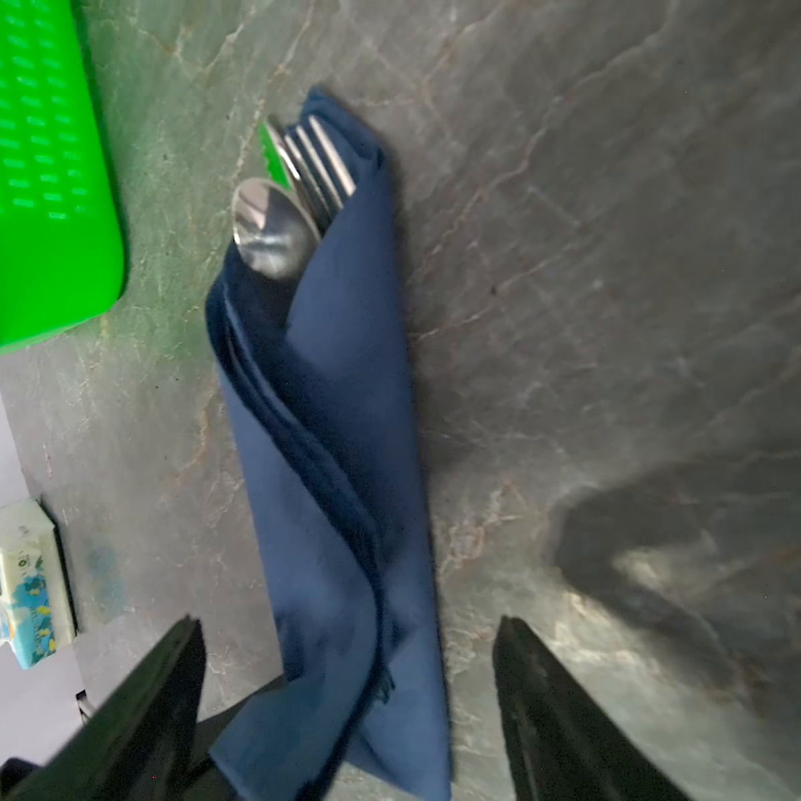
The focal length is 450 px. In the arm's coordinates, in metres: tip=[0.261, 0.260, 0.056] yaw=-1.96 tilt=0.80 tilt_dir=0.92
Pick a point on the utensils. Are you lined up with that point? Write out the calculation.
Utensils: pixel (288, 206)
Going straight down, the gripper lands at: (454, 547)
Error right in the picture ≈ -0.048 m
Error up in the picture ≈ 0.084 m
Picture right, in the arm's axes = (cos(yaw), sin(yaw)) = (cos(-1.96), sin(-1.96)) = (-0.379, -0.925)
Picture up, in the arm's axes = (-sin(yaw), cos(yaw)) = (0.925, -0.379)
Move = error right * picture right + error up * picture up = -0.048 * (-0.379, -0.925) + 0.084 * (0.925, -0.379) = (0.096, 0.013) m
Goal = tip + move = (0.261, 0.260) + (0.096, 0.013) = (0.357, 0.273) m
Distance to move = sqrt(0.096^2 + 0.013^2) = 0.097 m
Lined up (within 0.02 m)? 0.097 >= 0.02, so no
